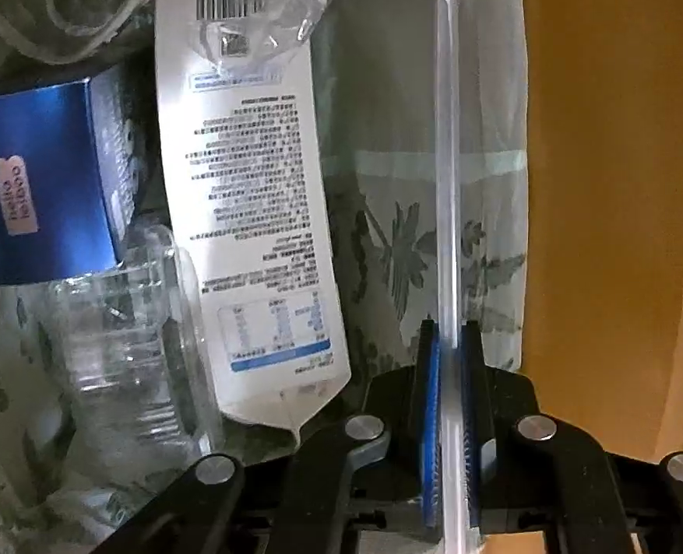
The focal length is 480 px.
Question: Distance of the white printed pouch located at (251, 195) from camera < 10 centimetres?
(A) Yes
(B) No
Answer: (B) No

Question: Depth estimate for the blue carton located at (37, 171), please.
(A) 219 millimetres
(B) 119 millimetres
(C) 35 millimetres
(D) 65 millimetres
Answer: (B) 119 millimetres

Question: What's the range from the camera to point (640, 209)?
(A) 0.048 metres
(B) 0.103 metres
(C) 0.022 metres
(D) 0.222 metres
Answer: (B) 0.103 metres

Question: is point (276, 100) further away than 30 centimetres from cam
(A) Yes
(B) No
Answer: (B) No

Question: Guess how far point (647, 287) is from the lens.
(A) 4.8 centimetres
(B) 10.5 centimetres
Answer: (B) 10.5 centimetres

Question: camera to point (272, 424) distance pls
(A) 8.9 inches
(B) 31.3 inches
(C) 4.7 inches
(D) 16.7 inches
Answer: (A) 8.9 inches

